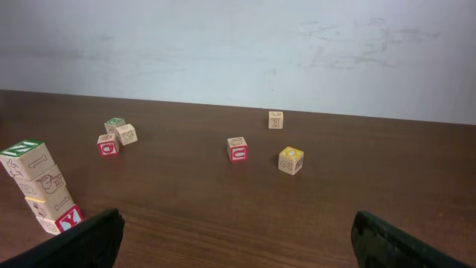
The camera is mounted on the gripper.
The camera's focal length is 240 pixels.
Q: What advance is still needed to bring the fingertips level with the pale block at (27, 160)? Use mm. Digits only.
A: 137
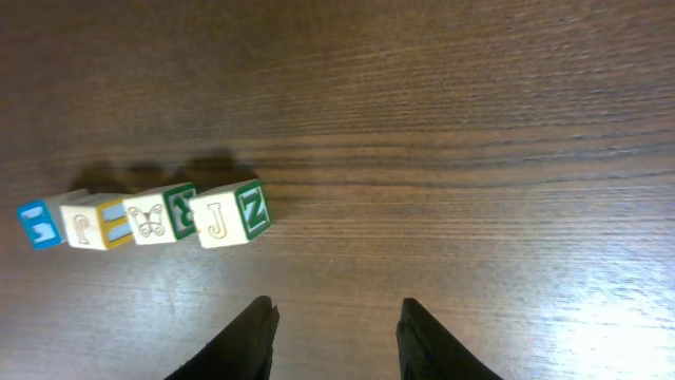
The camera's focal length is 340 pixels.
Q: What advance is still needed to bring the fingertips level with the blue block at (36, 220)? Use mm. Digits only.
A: 122
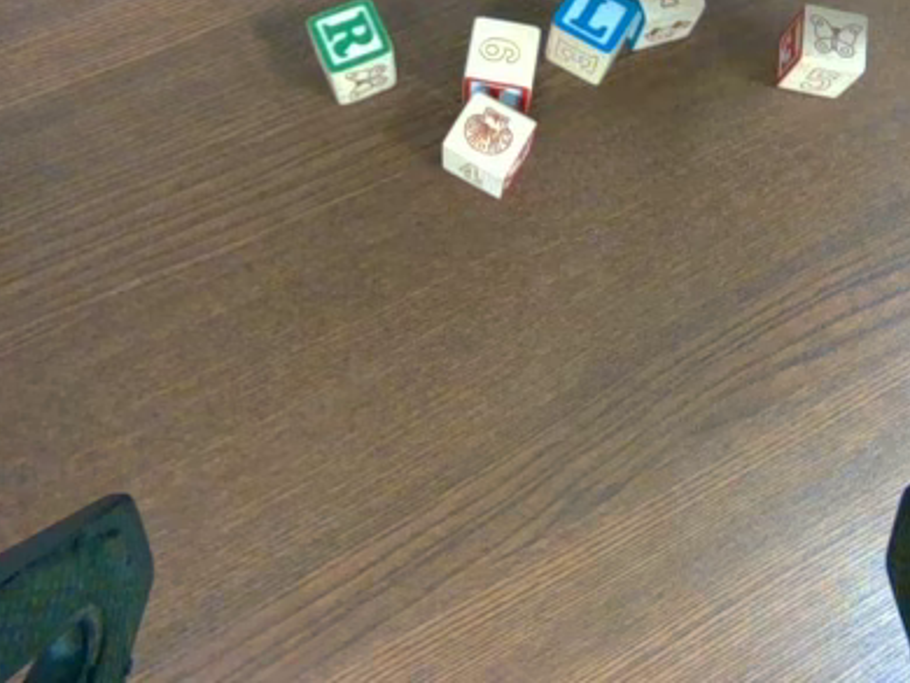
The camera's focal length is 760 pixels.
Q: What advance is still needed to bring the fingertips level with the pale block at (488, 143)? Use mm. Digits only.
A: 241
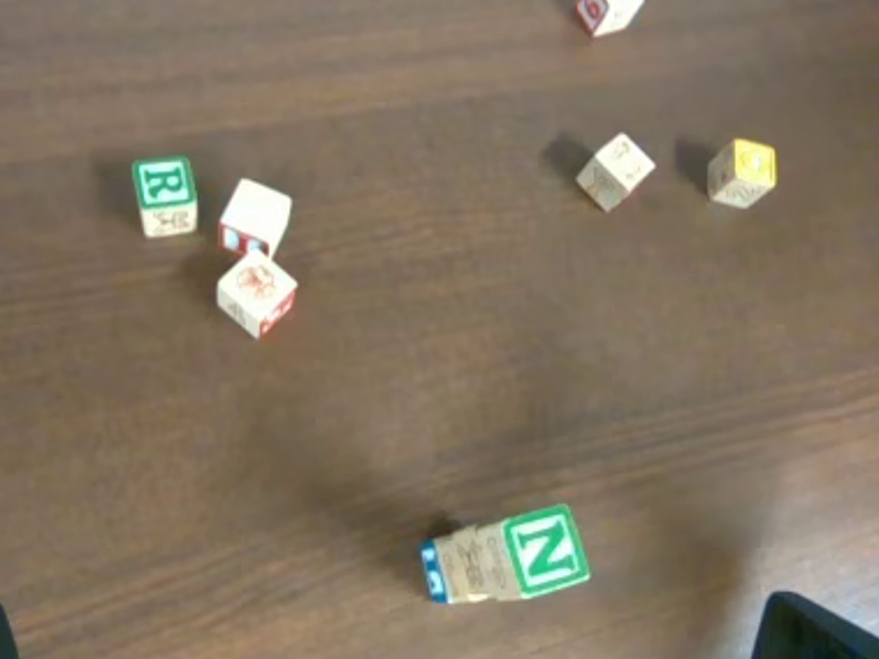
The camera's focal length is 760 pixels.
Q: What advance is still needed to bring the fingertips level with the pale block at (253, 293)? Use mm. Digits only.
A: 300
